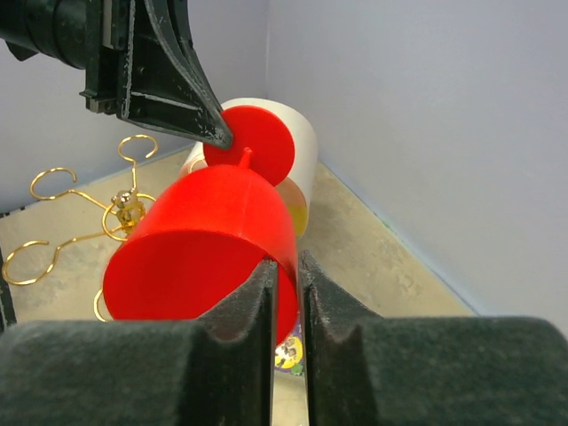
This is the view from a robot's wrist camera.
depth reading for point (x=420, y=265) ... 0.72 metres
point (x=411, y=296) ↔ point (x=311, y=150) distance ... 0.34 metres
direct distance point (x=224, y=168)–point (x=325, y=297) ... 0.11 metres
